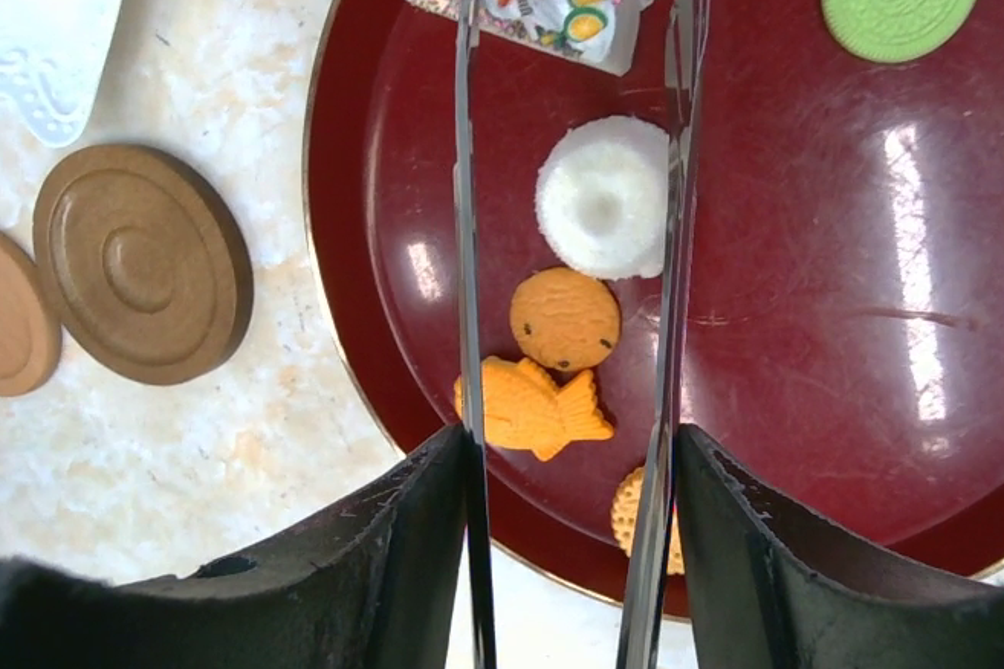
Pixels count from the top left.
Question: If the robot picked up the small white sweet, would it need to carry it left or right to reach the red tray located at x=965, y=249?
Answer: right

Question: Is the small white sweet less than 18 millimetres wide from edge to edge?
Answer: No.

